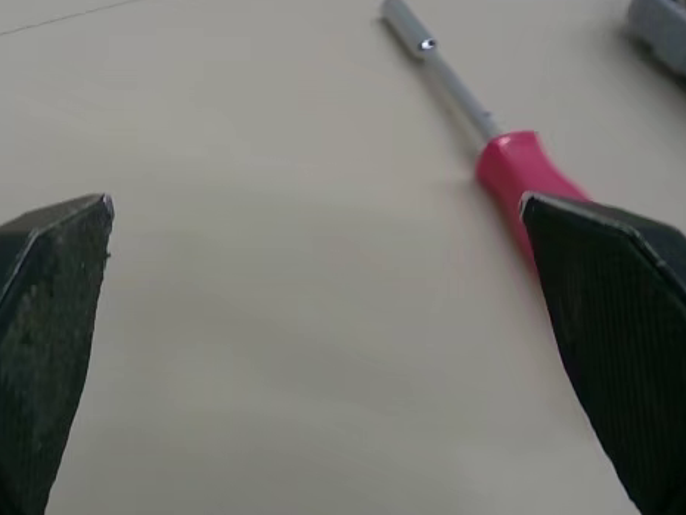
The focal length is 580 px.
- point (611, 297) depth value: 74 mm
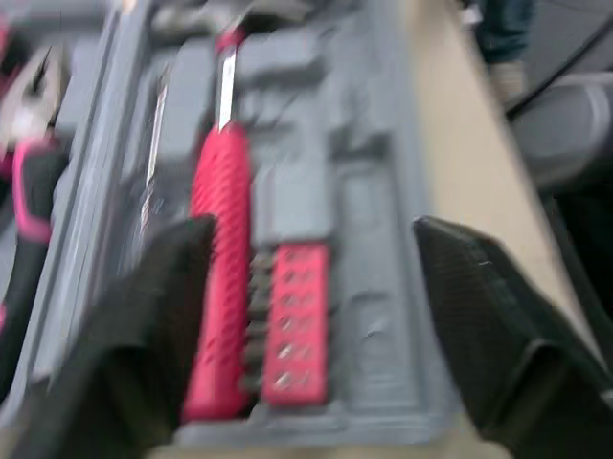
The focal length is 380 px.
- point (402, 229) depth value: 137 mm
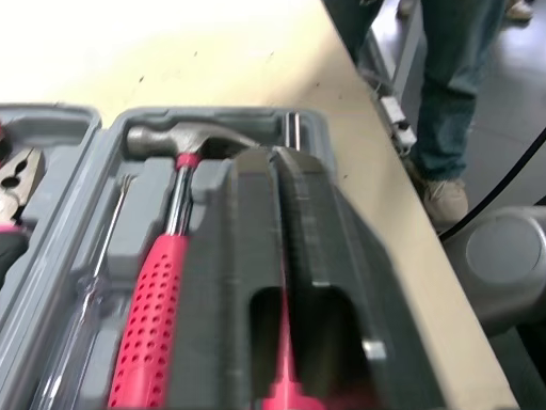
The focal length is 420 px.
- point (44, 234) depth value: 170 mm
